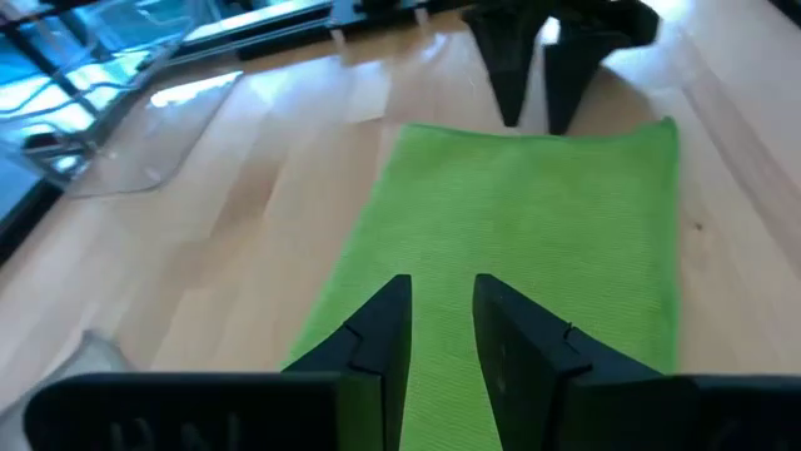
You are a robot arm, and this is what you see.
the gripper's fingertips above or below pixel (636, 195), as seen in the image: below
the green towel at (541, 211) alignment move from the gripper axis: 80 millimetres to the right / 24 millimetres down
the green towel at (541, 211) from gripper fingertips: 179 millimetres
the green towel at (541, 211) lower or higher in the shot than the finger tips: higher
